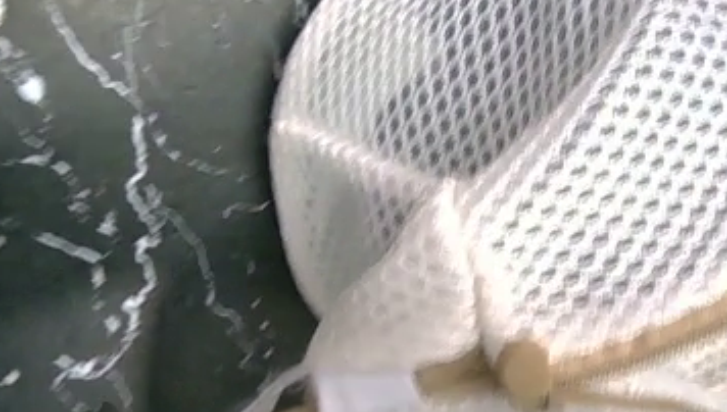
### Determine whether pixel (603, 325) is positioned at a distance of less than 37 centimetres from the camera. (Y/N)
Y

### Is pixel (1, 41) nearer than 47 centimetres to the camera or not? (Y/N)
Y

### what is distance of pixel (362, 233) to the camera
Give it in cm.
about 22.3 centimetres

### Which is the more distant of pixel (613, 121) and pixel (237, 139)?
pixel (237, 139)

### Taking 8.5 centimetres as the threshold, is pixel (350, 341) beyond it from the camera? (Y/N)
Y

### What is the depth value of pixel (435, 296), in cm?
about 17.7 centimetres

